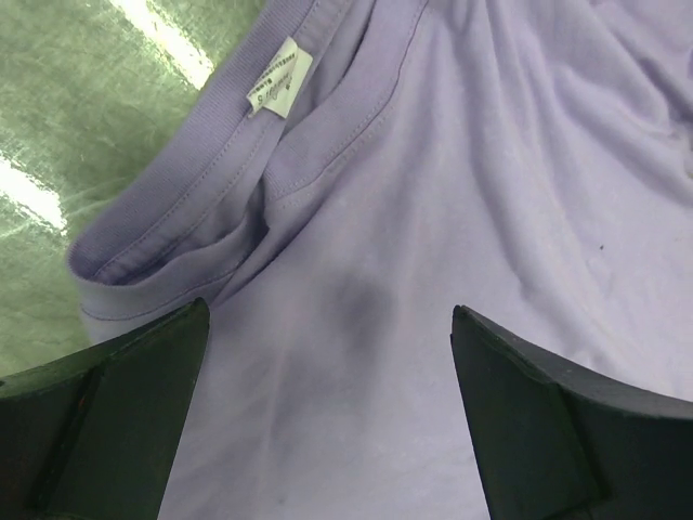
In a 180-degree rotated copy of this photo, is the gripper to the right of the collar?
no
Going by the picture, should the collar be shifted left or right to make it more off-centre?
left
